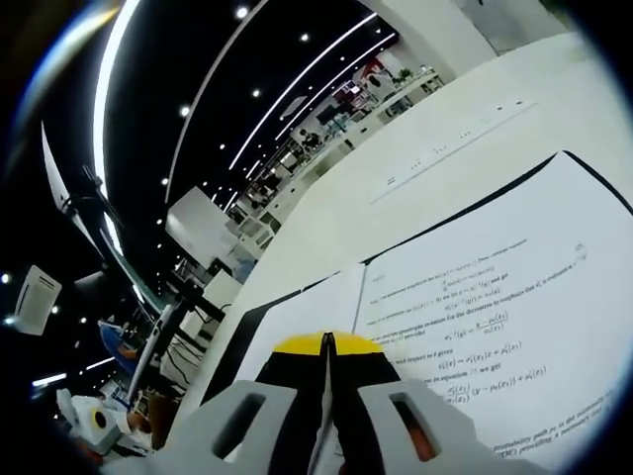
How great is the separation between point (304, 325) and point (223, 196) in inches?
227.39

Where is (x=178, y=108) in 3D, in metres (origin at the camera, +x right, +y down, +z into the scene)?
(-2.174, -1.995, 2.058)

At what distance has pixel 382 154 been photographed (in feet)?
1.504

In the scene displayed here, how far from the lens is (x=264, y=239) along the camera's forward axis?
322.4 cm

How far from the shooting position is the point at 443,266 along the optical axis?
119mm

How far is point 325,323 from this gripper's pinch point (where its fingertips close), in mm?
51

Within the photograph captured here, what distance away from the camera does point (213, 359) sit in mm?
344

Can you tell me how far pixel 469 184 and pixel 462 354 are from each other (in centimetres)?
15.6

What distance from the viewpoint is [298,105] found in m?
5.154

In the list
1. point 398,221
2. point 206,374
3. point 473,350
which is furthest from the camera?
point 206,374

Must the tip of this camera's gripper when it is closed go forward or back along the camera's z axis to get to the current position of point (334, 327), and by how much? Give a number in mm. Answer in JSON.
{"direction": "forward", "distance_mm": 36}

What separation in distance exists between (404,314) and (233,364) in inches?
10.75

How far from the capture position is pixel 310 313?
20.8 centimetres

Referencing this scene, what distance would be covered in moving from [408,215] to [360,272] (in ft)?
0.265

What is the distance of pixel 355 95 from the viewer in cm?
390.2

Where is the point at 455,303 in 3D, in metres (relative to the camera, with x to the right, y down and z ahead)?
(0.072, 0.034, 0.095)

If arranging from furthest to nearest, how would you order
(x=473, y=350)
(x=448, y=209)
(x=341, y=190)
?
(x=341, y=190)
(x=448, y=209)
(x=473, y=350)

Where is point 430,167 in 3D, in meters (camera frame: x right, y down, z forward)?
(0.139, -0.097, 0.236)

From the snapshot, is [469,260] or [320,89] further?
[320,89]

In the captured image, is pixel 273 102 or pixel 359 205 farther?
pixel 273 102

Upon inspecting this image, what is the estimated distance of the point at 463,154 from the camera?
7.64 inches

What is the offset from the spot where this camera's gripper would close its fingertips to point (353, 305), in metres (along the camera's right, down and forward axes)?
(0.020, -0.010, 0.039)

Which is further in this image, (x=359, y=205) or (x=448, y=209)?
(x=359, y=205)

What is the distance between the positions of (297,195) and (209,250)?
8.984ft

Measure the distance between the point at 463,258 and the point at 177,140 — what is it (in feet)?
13.115

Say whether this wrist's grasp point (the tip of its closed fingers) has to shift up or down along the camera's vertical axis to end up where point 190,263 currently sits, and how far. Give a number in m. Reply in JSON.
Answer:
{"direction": "down", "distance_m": 0.479}

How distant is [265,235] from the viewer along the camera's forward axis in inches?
124.44
